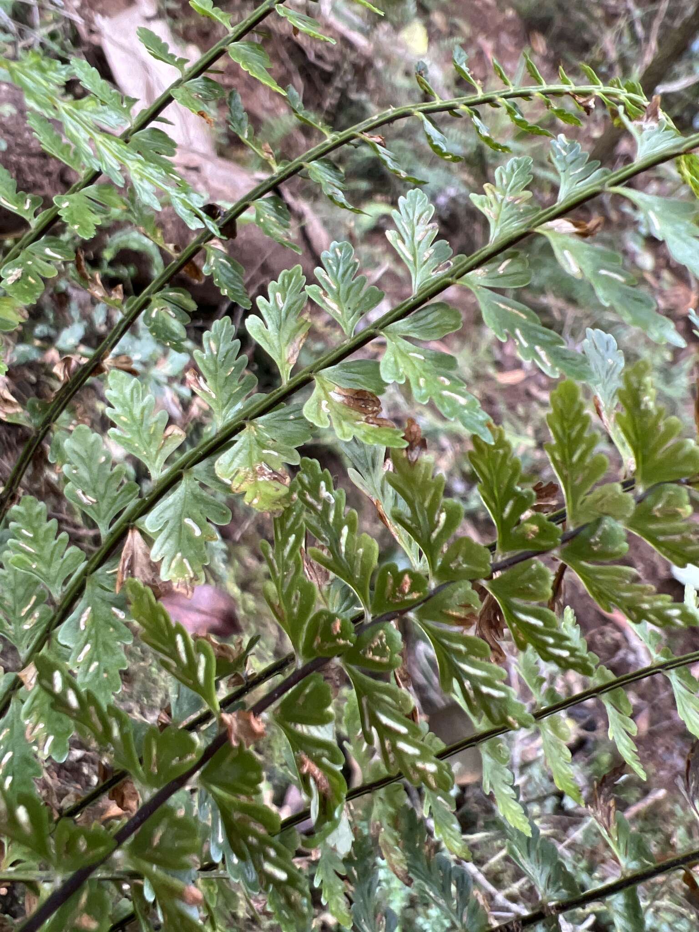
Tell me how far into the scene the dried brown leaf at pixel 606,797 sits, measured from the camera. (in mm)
199 millimetres
